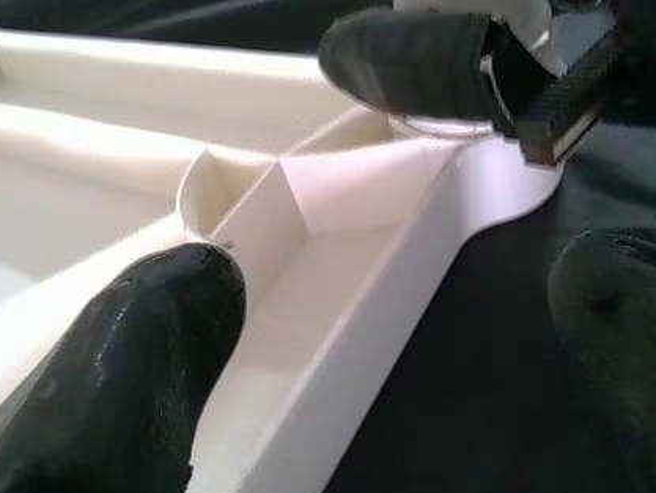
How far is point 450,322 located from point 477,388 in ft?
0.07

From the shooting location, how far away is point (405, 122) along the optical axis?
0.19 metres

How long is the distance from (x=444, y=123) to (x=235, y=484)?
10.7 centimetres

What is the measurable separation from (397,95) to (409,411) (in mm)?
82

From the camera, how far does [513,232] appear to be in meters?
0.20

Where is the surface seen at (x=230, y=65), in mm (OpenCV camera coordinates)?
(-37, -69, 245)

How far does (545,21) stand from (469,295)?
8.0 centimetres

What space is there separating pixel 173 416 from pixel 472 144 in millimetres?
120

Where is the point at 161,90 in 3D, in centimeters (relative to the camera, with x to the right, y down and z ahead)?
(-7.1, -6.6, 27.2)

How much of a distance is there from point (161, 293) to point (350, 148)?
11.1 cm

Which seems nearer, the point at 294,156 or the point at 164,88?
the point at 294,156

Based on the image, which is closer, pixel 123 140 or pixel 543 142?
pixel 543 142

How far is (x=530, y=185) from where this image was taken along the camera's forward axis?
0.633ft

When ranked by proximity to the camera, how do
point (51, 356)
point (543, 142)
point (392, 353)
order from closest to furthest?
point (51, 356) → point (543, 142) → point (392, 353)

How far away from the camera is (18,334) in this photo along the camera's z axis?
0.638 feet

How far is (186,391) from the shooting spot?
0.259ft

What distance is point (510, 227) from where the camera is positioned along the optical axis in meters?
0.20

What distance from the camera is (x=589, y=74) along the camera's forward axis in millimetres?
131

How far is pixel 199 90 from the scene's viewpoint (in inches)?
10.24

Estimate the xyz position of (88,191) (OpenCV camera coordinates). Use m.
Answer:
(-0.092, -0.021, 0.248)

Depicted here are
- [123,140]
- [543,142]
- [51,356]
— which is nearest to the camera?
[51,356]

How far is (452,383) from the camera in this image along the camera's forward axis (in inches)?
6.68

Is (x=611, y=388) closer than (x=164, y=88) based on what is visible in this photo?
Yes
